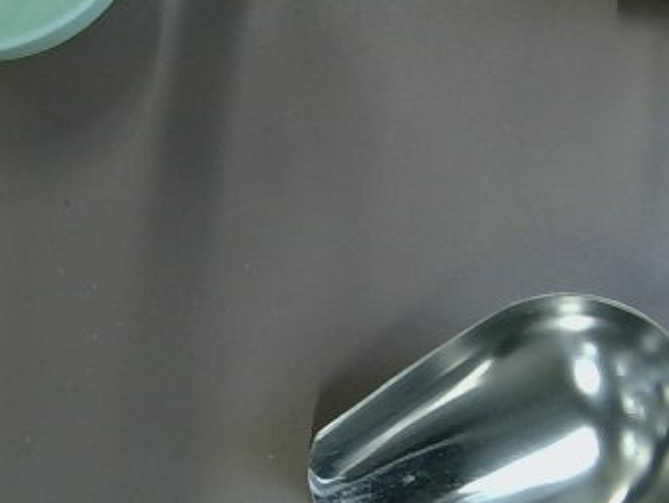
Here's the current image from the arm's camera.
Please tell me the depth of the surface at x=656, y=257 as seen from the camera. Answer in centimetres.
around 37.9 cm
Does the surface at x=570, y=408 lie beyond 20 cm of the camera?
yes
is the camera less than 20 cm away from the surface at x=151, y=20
no
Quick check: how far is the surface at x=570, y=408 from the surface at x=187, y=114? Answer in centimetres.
around 19.1 cm
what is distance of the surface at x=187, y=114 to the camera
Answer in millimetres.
around 378 mm
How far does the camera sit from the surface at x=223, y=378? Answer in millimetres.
around 367 mm
